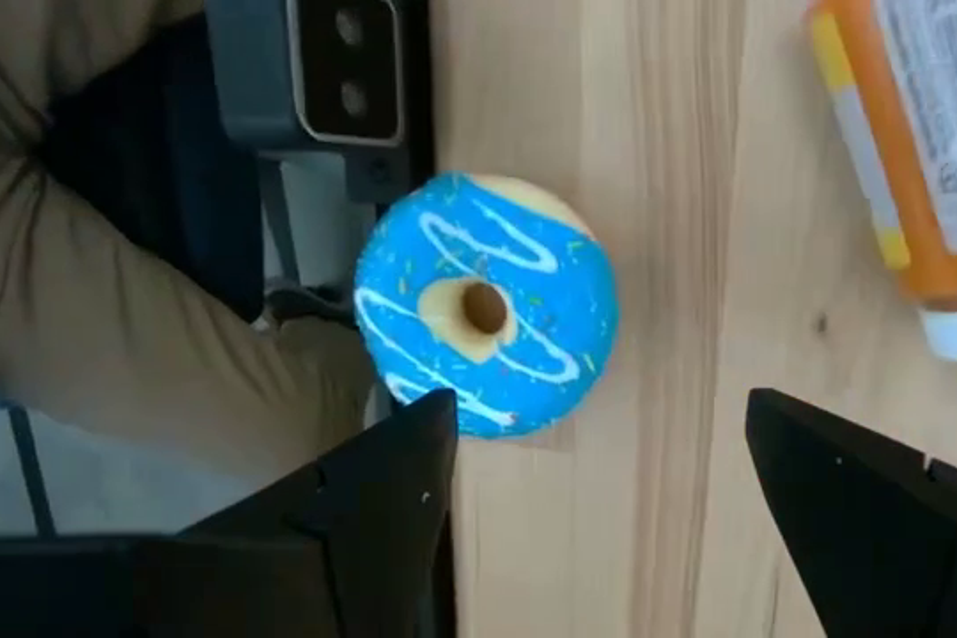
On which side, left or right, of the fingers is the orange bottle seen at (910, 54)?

Right

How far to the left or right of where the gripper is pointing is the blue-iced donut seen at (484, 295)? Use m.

Left: 0.033 metres

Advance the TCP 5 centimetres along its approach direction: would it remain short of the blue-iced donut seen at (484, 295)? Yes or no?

Yes

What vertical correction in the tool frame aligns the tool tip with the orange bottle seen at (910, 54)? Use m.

Up: 0.065 metres

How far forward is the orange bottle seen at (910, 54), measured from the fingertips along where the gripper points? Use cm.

Around 4.3 centimetres

